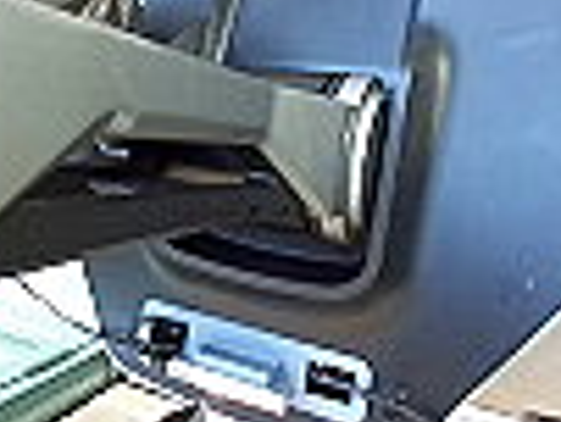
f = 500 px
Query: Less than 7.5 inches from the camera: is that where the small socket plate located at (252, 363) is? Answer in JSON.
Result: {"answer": false}
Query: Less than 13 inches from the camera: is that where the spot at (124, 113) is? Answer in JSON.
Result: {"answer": true}
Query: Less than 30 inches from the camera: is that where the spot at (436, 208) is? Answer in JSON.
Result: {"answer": true}
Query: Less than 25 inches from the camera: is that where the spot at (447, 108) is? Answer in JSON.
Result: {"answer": true}
